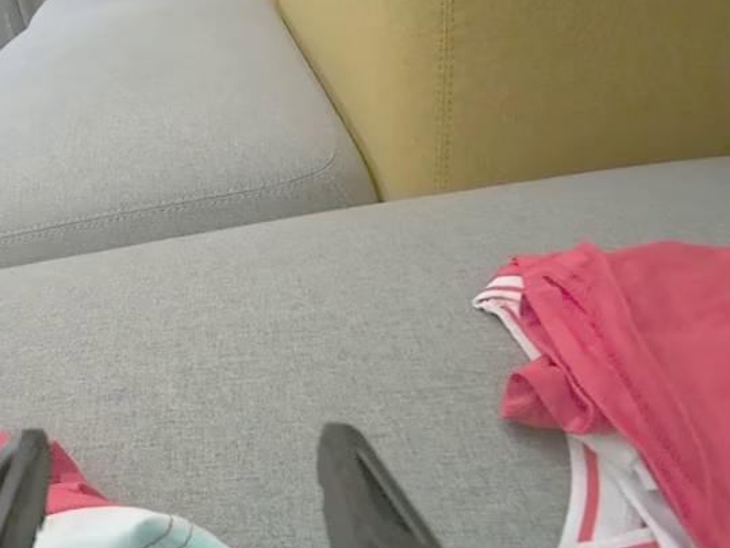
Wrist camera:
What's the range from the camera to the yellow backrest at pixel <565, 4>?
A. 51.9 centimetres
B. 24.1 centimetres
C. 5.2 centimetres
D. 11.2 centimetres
A
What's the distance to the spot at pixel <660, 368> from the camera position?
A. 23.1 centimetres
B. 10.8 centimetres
A
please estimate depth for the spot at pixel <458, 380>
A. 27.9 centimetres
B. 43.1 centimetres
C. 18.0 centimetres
A
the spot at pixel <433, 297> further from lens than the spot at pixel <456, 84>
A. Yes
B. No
B
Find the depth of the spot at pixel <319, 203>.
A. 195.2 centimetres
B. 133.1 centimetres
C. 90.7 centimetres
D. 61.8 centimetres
D
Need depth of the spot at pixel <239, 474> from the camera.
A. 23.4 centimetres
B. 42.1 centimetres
A
